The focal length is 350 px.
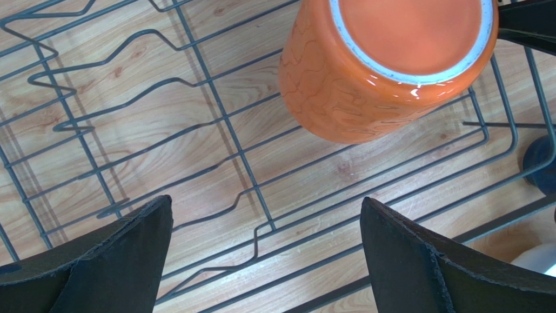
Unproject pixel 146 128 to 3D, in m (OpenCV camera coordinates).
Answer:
(-0.111, -0.023, 0.292)

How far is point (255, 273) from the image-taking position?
31.3 centimetres

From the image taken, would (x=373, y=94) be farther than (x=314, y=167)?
No

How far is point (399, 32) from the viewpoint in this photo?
14.1cm

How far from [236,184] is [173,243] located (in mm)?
76

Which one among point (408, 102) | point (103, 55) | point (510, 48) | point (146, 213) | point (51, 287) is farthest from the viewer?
point (510, 48)

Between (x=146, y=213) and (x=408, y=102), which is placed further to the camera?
(x=408, y=102)

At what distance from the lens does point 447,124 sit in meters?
0.31

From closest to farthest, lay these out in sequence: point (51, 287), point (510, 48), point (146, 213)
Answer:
point (51, 287)
point (146, 213)
point (510, 48)

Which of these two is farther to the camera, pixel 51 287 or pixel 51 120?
pixel 51 120

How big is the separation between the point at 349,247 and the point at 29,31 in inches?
12.81

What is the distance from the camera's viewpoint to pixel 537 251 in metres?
0.31

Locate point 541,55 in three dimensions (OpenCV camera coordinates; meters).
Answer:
(0.232, -0.089, 0.315)

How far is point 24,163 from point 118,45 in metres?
0.13

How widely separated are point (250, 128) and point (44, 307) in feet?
0.80

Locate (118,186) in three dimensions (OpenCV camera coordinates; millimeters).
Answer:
(-136, 25, 294)

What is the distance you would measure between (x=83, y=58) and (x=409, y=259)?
0.29 metres

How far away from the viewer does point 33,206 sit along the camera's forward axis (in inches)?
11.41

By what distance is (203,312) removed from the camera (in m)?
0.31

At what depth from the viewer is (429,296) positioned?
86 mm

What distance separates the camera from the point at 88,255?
81 millimetres

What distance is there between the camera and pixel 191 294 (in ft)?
1.02

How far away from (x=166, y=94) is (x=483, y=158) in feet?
0.94
